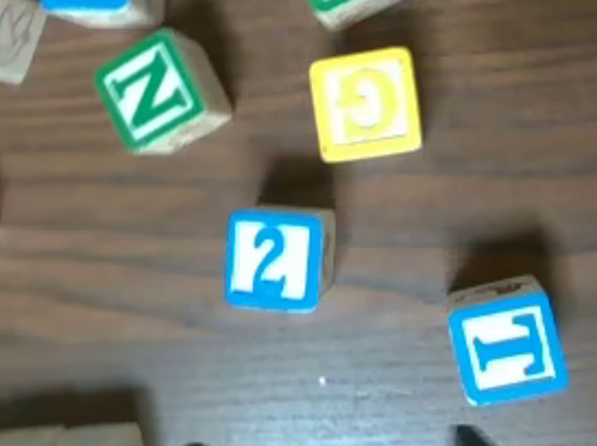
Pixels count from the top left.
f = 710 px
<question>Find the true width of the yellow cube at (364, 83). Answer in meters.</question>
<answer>That'd be about 0.029 meters.</answer>
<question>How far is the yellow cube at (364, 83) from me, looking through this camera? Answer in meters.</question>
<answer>Close to 0.208 meters.</answer>
